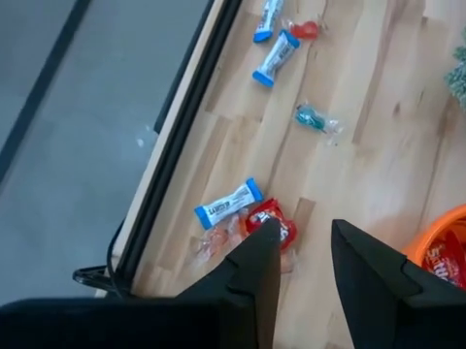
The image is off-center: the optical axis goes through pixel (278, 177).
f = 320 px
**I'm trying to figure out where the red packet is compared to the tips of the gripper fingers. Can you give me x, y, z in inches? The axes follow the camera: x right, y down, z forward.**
[-1.1, 1.0, 12.1]

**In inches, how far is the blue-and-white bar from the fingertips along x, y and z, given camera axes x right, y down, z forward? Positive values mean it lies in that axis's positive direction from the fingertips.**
[-3.1, 0.6, 12.6]

